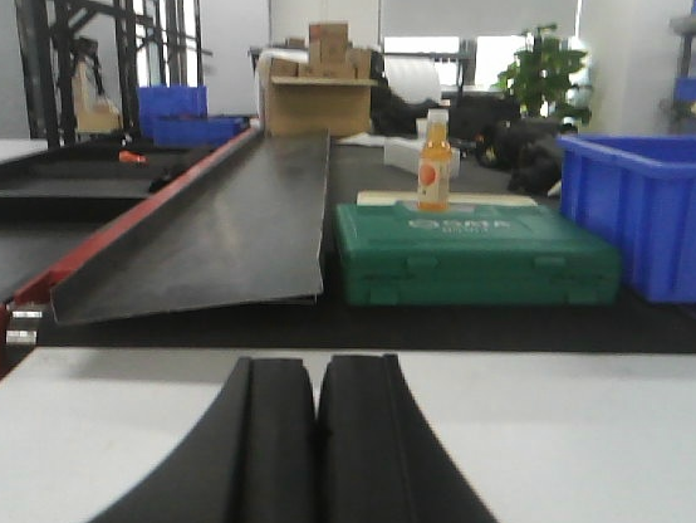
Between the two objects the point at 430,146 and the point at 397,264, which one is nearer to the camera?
the point at 397,264

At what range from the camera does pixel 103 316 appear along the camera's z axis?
0.656 meters

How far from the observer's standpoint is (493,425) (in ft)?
1.936

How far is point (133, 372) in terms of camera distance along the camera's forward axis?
66.7 cm

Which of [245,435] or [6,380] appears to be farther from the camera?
[6,380]

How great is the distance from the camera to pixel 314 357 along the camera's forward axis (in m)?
0.719

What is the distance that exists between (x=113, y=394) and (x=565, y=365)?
1.609ft

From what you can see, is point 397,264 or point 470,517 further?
point 397,264

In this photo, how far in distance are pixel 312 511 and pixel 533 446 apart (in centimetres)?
52.5

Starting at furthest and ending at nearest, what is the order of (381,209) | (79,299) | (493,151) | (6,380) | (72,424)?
(493,151), (381,209), (79,299), (6,380), (72,424)

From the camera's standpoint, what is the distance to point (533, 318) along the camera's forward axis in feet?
2.523

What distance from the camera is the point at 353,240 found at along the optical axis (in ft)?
2.560

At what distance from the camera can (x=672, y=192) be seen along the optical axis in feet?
2.461

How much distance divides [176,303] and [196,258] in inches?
7.64

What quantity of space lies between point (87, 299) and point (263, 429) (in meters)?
0.687

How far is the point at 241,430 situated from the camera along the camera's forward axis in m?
0.094

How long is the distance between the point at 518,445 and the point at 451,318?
0.733 feet

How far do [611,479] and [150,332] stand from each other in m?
0.509

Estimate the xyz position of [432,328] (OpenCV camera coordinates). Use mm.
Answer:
(102, 81, 754)

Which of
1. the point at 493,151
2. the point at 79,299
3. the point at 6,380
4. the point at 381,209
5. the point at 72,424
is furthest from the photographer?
the point at 493,151

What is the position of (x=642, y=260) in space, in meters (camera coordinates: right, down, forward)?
(0.364, -0.001, 0.792)

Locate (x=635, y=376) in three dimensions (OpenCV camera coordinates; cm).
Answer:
(31.0, 12.4, 69.7)

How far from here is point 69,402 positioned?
1.983 ft
